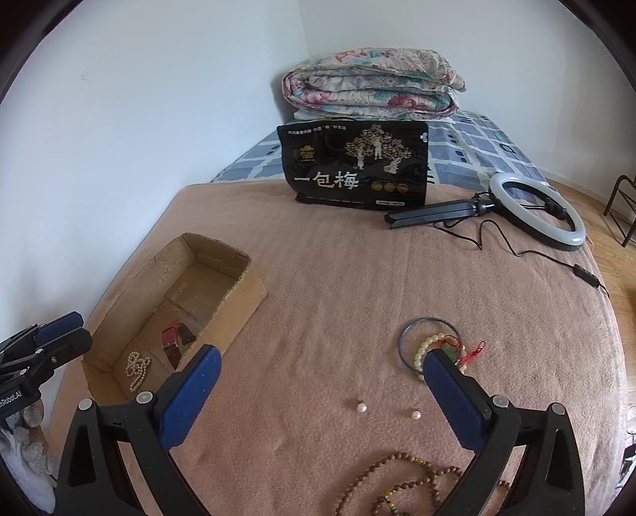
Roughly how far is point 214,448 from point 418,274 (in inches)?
12.51

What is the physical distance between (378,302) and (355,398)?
11.4cm

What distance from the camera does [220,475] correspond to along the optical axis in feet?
0.558

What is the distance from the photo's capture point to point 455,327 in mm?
241

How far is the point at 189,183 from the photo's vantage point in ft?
1.898

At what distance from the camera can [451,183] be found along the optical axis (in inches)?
17.61

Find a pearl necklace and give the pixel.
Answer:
(137, 367)

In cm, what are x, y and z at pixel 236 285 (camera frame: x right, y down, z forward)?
(-8.7, 0.9, 24.6)

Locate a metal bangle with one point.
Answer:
[409, 328]

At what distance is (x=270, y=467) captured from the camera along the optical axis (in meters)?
0.175

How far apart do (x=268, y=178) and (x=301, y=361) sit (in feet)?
1.507

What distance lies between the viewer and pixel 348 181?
14.31 inches

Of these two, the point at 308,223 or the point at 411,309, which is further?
the point at 308,223

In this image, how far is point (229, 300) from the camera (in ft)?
0.790

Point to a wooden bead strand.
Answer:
(403, 485)

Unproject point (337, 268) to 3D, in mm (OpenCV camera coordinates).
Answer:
(22, -10, 322)

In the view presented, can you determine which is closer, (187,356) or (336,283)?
(187,356)

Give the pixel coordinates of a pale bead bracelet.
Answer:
[427,345]

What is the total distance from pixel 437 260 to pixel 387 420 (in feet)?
0.710

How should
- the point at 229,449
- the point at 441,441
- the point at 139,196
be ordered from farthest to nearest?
the point at 139,196 → the point at 229,449 → the point at 441,441

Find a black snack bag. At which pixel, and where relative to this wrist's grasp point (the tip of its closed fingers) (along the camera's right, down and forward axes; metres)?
(354, 167), offset (0.052, -0.205, 0.221)

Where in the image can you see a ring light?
(537, 212)

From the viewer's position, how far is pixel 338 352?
24.9 centimetres
